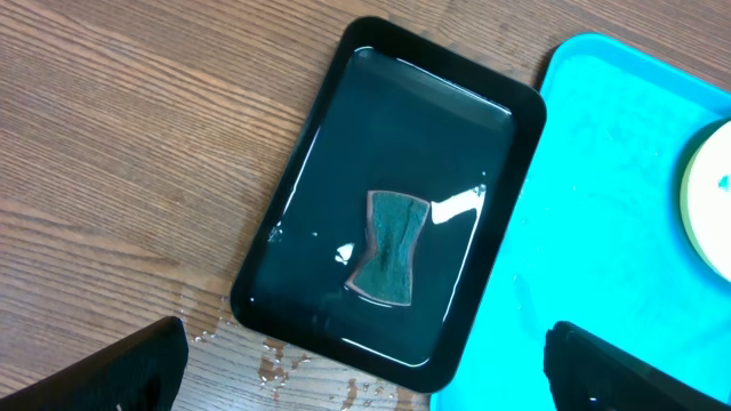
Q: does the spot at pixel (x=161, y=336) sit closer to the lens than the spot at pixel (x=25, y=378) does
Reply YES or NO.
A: YES
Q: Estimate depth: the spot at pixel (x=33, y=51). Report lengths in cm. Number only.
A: 31.0
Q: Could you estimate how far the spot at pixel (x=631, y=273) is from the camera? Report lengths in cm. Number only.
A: 35.4
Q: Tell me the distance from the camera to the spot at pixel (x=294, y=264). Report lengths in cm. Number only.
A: 31.8
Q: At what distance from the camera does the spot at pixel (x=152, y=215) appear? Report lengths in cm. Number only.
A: 31.1
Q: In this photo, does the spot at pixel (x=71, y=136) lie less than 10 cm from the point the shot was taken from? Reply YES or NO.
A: NO
